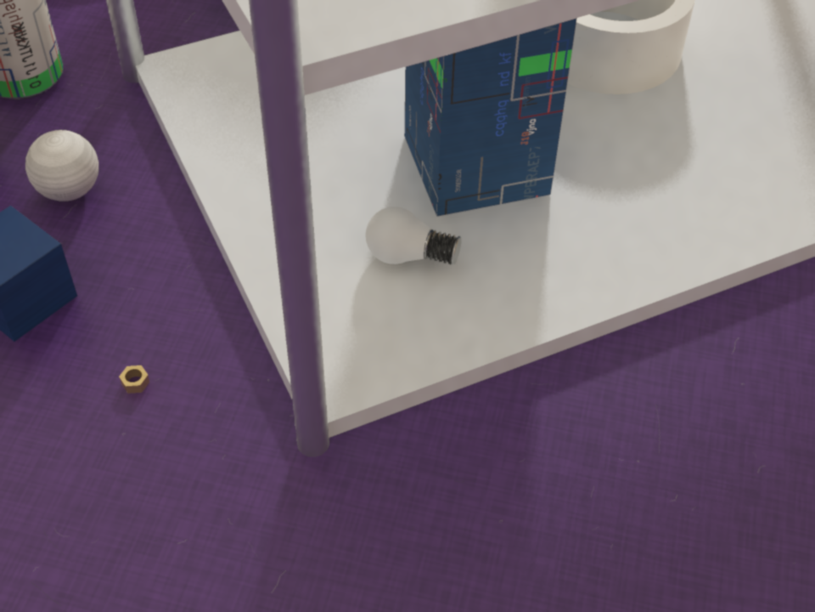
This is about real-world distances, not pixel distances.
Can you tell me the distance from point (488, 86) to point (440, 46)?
180 mm

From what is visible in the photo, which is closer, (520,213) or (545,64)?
(545,64)

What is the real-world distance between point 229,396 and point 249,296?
0.195ft

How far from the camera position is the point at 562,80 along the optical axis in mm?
622

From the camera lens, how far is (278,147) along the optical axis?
1.402 ft

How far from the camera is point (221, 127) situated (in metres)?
0.725

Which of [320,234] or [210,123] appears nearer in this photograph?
[320,234]

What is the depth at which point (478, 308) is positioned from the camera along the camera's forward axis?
2.078 ft

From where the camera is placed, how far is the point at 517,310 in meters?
0.633

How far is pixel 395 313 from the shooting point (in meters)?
0.631

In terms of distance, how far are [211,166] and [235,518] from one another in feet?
0.768

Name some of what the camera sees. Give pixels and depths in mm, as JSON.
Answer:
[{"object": "nut", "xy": [133, 373], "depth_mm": 616}, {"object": "ball", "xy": [62, 165], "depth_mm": 670}]

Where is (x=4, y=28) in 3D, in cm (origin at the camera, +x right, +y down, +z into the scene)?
(-24.6, -16.9, 71.3)

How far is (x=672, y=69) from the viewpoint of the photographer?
2.482 ft

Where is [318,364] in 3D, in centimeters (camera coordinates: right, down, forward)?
(-4.1, 2.7, 53.3)

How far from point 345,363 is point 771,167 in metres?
0.294

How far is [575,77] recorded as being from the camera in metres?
0.748
